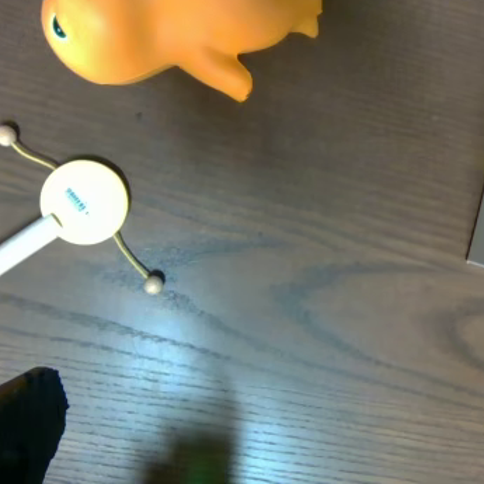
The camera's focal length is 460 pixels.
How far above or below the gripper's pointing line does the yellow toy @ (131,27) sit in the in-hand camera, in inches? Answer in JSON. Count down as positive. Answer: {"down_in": -2.6}
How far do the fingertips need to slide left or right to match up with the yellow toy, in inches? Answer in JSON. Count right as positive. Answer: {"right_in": -2.6}
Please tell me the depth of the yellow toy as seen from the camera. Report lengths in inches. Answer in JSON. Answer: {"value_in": 8.4}
